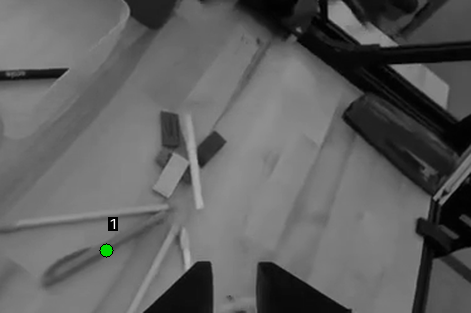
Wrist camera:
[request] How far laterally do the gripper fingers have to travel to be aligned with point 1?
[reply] 10.1 centimetres to the left.
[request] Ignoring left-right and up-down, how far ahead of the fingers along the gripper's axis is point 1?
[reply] ~24.9 centimetres.
